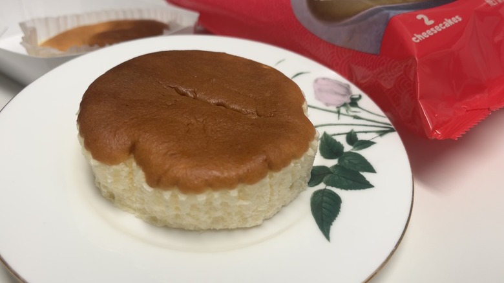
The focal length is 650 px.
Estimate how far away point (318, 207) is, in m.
0.247
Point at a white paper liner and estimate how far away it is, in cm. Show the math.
Pixel: (94, 17)
Edges: (22, 38), (195, 13)
Apparent size = √((195 - 22)² + (38 - 13)²) = 175 px
True size ≈ 10.0 cm
Depth = focal length × true size / apparent size = 650 × 10.0 / 175 = 37.1 cm
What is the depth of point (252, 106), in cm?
25.6
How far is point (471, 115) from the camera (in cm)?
30.4
